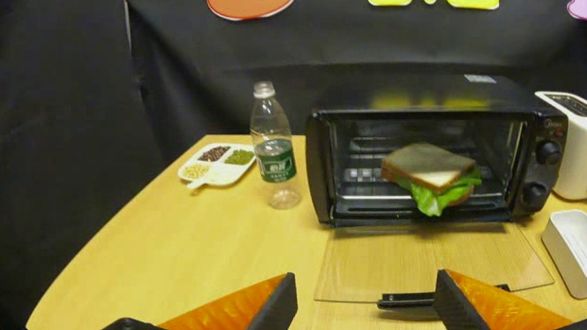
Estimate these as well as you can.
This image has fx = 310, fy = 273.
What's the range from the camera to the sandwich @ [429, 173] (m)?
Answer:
0.360
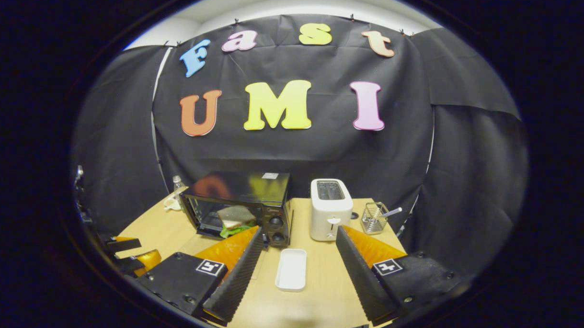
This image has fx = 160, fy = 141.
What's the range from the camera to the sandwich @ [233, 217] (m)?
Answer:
0.445
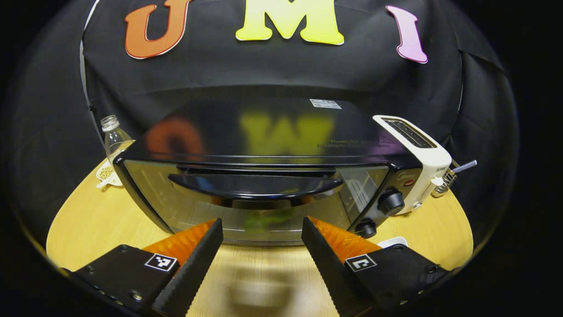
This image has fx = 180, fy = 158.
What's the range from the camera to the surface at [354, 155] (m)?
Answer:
0.137
